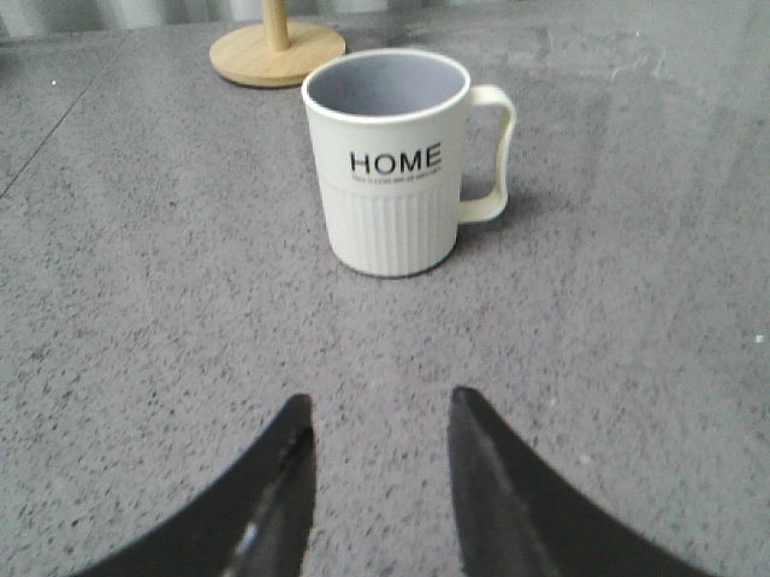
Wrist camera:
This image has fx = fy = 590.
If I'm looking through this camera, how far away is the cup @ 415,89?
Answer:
32.4 cm
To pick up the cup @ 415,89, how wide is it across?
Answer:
10.3 cm
